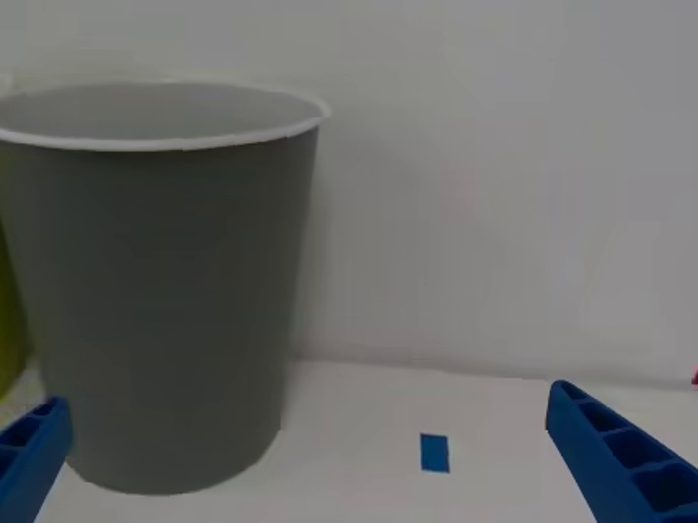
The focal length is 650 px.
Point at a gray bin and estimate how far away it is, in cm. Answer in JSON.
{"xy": [150, 303], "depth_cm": 34.1}
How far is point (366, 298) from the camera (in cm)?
54.1
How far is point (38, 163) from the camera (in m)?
0.306
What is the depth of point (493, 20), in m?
0.451
